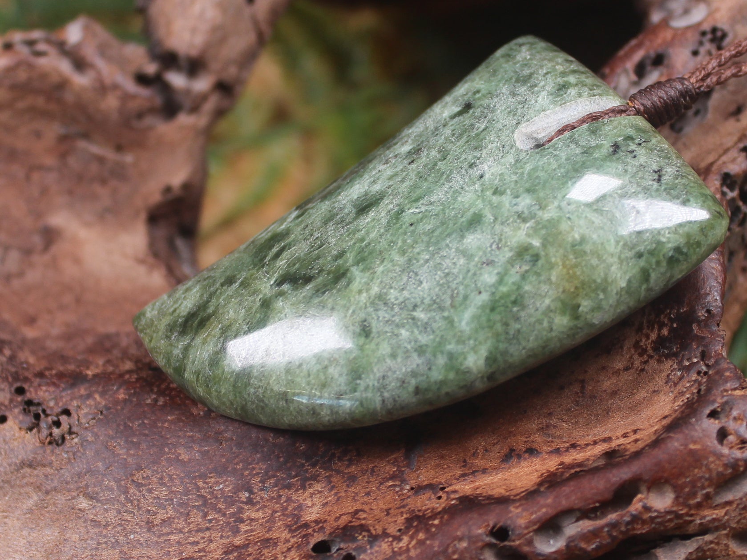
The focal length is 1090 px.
From the nephrite jade stone at pixel 443,257 to point 259,277 it is 1.8 centimetres.
Out of point 68,309 and point 509,223, closest to the camera is point 509,223.
As far as I can tell, the nephrite jade stone at pixel 443,257 is 9.2 centimetres from the camera.
Looking through the camera, point 259,277 is about 9.8 centimetres away.
Point 312,457 appears at a camera distance of 9.8 centimetres.
